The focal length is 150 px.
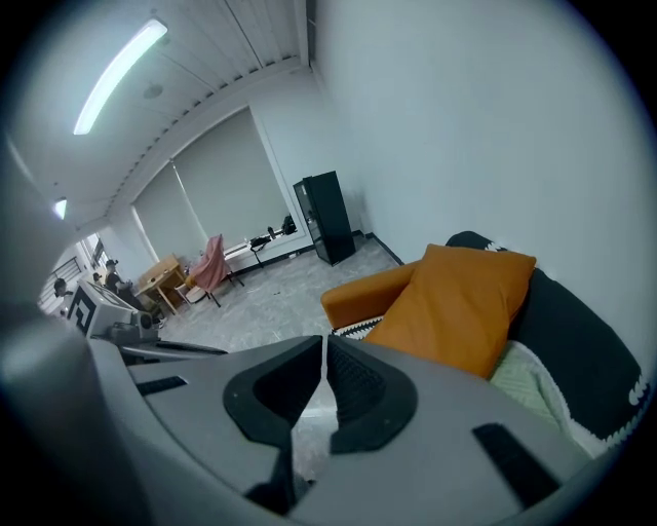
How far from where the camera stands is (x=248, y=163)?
2027 mm

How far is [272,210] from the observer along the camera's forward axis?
240.0 centimetres

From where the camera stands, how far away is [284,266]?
7.809 ft

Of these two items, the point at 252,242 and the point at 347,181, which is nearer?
the point at 347,181

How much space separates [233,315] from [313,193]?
5.551 feet

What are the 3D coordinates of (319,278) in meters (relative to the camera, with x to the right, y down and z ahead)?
(-0.097, 0.208, 1.781)

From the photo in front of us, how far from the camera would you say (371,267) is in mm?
1652

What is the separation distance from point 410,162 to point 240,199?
2486mm

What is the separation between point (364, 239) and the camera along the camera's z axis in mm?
2289

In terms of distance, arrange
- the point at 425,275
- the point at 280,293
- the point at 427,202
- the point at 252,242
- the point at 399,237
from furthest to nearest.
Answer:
the point at 252,242 → the point at 280,293 → the point at 399,237 → the point at 427,202 → the point at 425,275

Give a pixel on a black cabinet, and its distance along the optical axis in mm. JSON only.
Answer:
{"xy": [325, 215], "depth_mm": 1659}

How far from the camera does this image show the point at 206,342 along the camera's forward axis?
4.448ft

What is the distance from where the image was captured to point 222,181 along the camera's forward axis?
2.103 metres

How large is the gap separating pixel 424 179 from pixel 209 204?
10.080 ft

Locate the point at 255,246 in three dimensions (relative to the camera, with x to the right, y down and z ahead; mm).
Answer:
(-1247, -255, 2503)

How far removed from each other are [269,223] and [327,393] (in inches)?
97.10

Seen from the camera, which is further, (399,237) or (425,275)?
(399,237)

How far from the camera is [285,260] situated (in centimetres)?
257.0
